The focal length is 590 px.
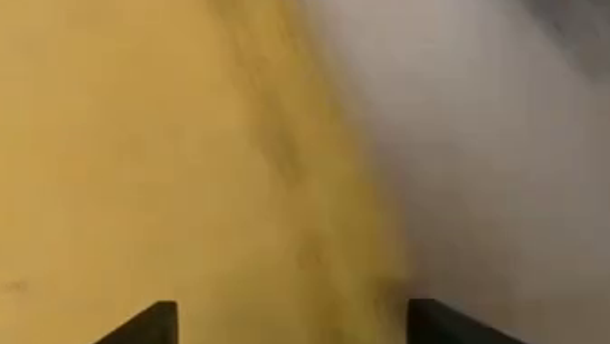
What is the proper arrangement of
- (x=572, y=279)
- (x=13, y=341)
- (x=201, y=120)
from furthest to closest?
(x=13, y=341)
(x=201, y=120)
(x=572, y=279)

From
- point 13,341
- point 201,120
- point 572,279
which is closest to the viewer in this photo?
point 572,279

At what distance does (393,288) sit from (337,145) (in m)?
0.03

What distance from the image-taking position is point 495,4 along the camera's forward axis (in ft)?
0.30

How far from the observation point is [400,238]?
3.97 inches

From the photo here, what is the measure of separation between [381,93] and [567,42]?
0.090 feet

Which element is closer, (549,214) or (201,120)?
(549,214)

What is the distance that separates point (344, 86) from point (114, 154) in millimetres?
52

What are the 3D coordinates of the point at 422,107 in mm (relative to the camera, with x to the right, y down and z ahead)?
(18, -10, 97)

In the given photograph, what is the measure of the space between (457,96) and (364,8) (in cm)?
2.1

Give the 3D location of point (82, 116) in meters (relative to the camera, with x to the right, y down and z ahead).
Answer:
(-0.049, -0.012, 0.123)

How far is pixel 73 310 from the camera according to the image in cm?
12.9

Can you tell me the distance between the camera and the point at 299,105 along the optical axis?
105 millimetres

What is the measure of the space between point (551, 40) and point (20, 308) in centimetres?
12.6

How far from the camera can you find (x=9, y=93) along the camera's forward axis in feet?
0.42

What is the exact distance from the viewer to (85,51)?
121mm

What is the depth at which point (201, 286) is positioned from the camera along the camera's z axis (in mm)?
116

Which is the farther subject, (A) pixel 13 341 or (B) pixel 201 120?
(A) pixel 13 341

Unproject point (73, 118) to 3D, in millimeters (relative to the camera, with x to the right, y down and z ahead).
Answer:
(-51, -12, 124)

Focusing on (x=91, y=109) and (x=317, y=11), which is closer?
(x=317, y=11)

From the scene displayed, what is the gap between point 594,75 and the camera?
8.8 cm

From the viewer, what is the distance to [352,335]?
105 millimetres

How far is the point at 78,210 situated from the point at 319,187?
0.190ft
